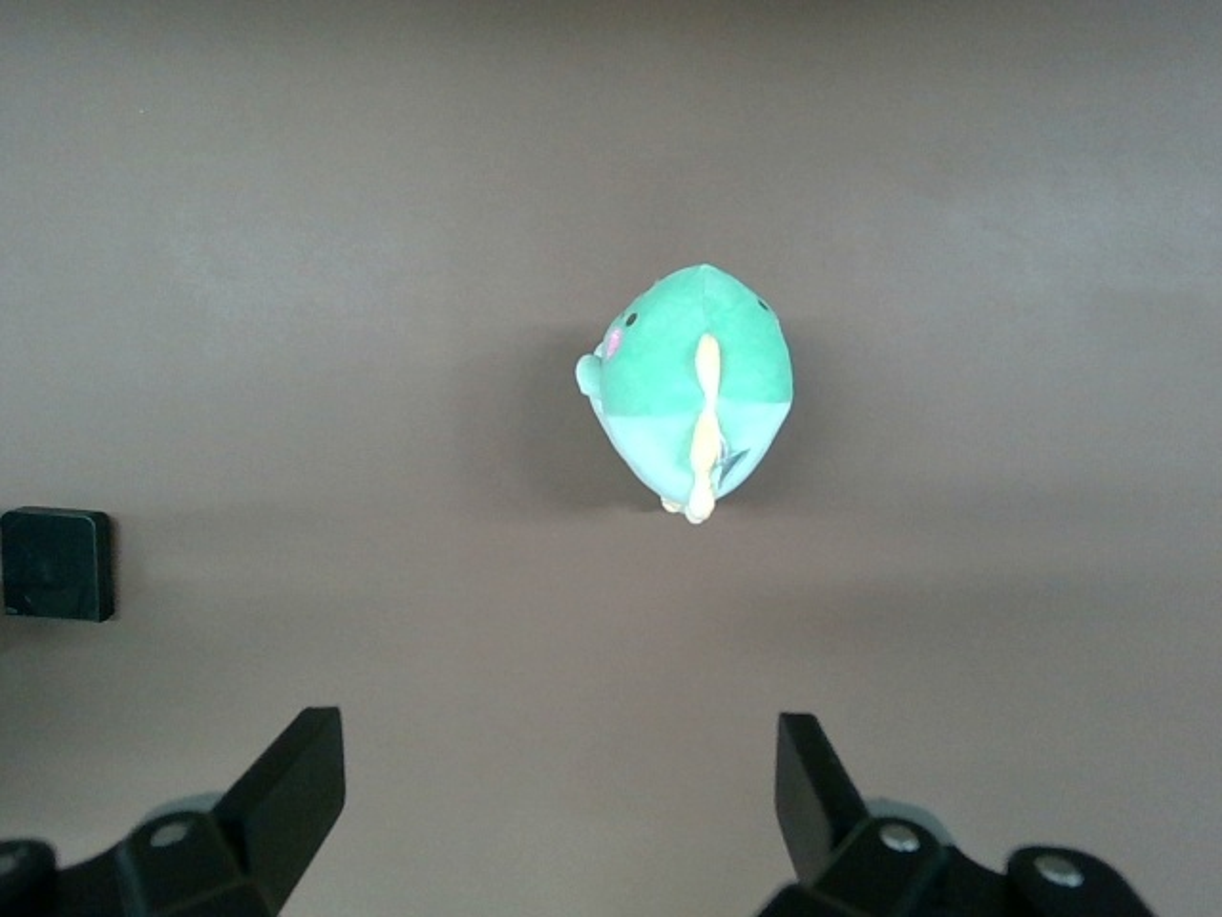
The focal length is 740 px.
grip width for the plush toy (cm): 11.2
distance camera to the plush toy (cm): 36.0
